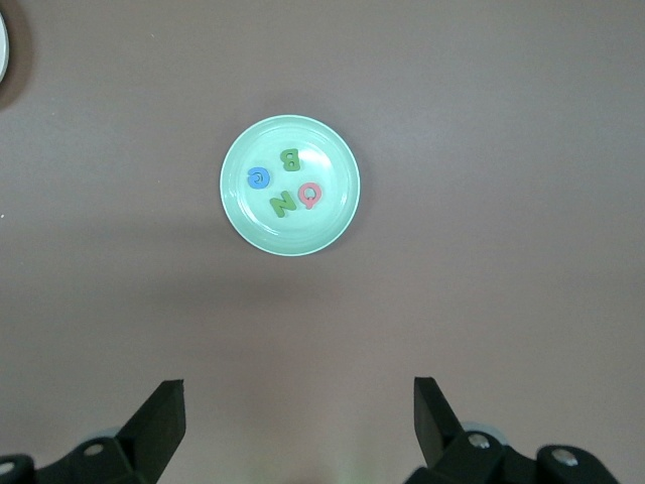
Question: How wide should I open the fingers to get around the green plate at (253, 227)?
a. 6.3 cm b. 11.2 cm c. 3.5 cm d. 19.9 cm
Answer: d

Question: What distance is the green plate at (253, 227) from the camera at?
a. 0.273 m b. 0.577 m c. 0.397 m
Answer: b

